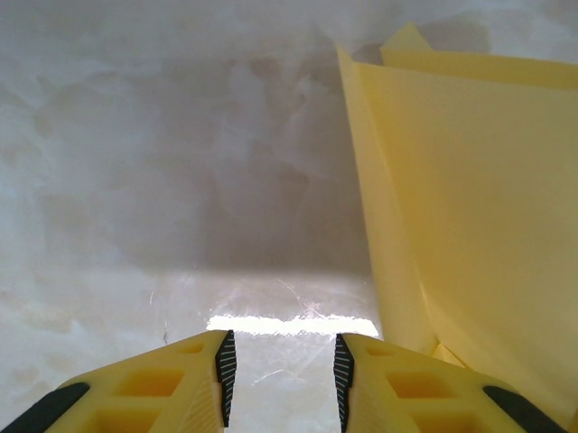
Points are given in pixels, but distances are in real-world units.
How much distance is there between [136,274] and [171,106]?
0.061 meters

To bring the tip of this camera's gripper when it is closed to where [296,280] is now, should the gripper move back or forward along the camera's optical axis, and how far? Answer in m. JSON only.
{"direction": "forward", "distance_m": 0.035}

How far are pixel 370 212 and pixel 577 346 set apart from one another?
0.083 metres

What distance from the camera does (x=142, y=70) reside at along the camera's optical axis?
0.115 meters

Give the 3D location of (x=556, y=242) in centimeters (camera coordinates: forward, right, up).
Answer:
(11.3, 8.8, -0.7)

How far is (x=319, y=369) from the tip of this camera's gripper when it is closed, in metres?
0.051

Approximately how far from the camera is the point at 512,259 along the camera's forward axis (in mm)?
117

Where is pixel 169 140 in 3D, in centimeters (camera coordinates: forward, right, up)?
(12.0, -3.8, 2.7)

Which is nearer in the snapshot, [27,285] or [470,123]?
[470,123]

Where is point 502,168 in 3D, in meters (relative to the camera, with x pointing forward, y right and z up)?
(0.112, 0.070, 0.016)

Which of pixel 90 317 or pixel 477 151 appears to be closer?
pixel 477 151

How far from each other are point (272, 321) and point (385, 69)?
0.314 feet

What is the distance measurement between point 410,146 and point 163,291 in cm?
10.1

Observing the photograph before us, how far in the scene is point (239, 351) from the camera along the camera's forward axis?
136mm

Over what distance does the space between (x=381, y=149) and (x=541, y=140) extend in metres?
0.048

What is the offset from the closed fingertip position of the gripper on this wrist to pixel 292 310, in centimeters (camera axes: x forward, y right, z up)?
(3.8, 0.3, 0.0)

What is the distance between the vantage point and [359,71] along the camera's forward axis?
11.4 cm

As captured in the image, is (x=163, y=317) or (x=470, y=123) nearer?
(x=470, y=123)

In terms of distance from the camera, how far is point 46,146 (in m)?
0.121

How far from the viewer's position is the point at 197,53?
114 mm

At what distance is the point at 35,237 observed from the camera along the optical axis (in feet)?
0.420

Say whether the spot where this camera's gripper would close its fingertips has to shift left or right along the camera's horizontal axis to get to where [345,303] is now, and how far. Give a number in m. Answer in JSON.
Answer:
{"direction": "right", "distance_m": 0.022}

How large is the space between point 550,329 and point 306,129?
0.349 ft

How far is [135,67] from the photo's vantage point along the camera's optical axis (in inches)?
4.53

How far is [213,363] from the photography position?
74mm
